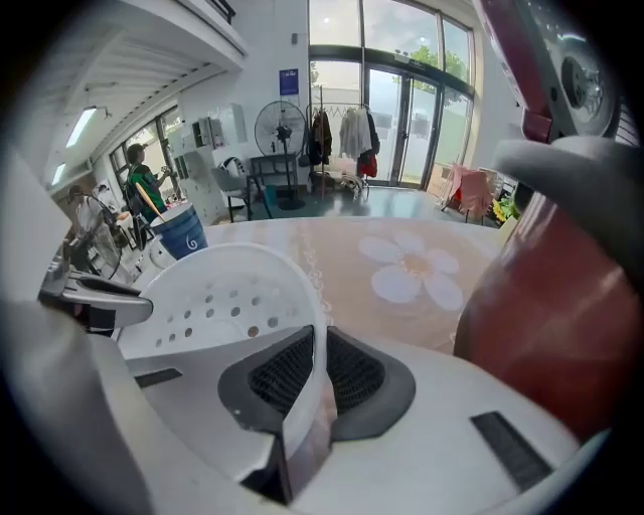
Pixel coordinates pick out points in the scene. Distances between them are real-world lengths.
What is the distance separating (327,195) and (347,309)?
8.316 feet

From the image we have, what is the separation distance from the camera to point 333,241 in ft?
0.868

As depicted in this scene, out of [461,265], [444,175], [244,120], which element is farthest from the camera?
[444,175]

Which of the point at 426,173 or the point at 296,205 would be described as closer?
the point at 296,205

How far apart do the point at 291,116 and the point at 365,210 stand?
192.9 centimetres

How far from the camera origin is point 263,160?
2.072m

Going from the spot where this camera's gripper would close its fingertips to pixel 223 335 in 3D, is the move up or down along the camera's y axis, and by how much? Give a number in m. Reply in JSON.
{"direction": "down", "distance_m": 0.027}

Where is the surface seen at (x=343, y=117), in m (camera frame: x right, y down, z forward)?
(0.351, -2.212, 1.951)

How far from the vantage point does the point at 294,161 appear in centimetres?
234.1

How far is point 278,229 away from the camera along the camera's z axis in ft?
0.970

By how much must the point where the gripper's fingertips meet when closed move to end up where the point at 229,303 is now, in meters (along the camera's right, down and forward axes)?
(-0.088, -0.002, 0.034)

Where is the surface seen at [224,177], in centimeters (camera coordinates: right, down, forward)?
(-93.7, -74.2, 123.6)

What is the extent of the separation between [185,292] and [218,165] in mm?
1724

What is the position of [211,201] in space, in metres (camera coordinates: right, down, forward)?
(-1.958, -0.936, 2.288)

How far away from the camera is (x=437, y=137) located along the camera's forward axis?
217.0 cm

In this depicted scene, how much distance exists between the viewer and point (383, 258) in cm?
22.9

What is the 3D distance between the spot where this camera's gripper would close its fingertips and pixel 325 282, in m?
0.096

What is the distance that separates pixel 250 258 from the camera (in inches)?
5.62

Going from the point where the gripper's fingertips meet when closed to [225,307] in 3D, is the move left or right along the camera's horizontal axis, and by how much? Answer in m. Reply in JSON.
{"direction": "left", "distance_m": 0.093}

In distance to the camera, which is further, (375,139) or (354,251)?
(375,139)

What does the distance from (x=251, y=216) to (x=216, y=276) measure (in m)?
1.665

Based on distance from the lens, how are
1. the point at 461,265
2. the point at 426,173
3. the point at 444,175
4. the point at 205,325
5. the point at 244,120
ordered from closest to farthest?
the point at 205,325 → the point at 461,265 → the point at 244,120 → the point at 444,175 → the point at 426,173

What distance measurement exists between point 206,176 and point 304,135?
5.753ft

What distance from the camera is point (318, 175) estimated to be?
7.790 ft

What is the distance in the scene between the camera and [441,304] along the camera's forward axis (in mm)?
160

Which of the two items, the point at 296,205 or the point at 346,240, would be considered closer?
the point at 346,240

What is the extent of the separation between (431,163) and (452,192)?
4.008ft
